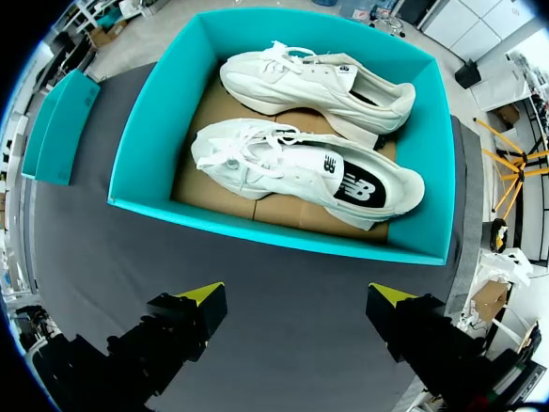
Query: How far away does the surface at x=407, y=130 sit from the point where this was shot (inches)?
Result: 9.5 inches.
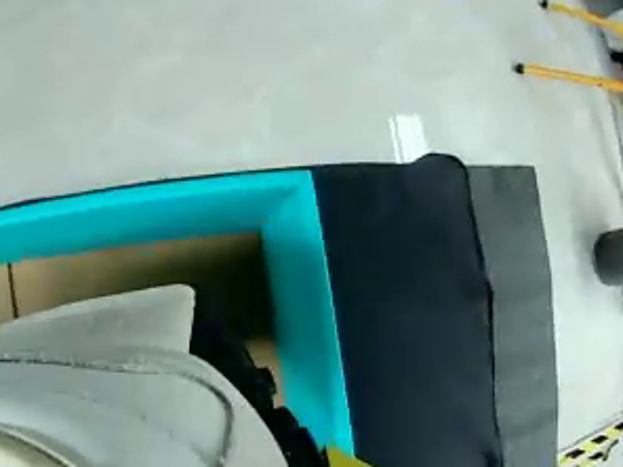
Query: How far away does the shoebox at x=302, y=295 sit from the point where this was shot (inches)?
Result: 10.2 inches.
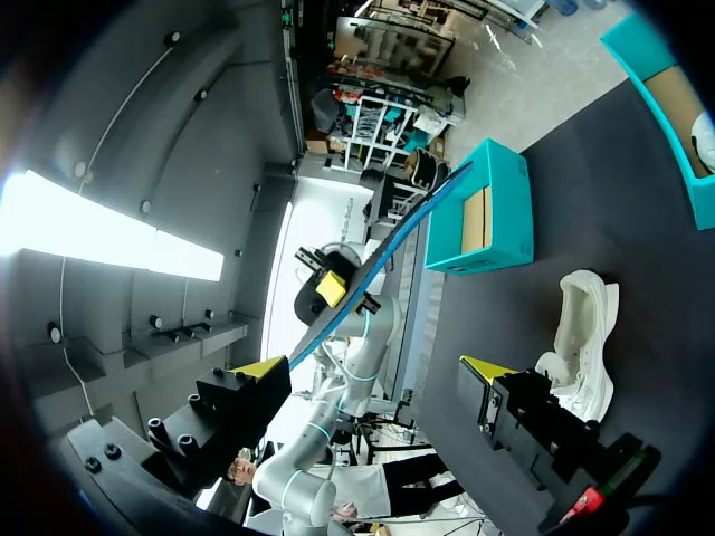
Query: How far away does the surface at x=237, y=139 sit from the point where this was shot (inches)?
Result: 116.2 inches.
